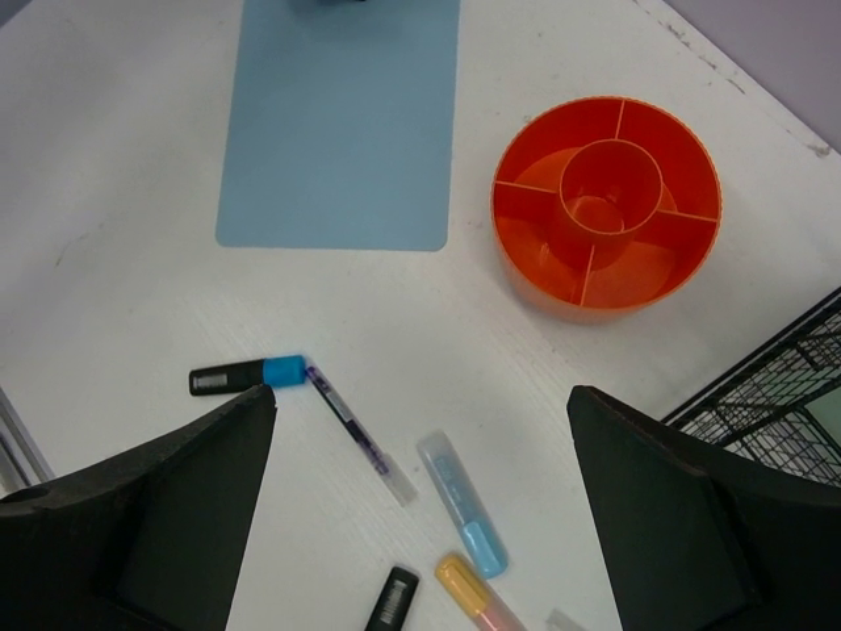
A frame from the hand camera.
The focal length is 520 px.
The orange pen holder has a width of 0.16 meters.
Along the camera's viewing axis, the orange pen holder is 0.40 meters out.
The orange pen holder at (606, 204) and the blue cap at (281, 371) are 0.30 meters apart.
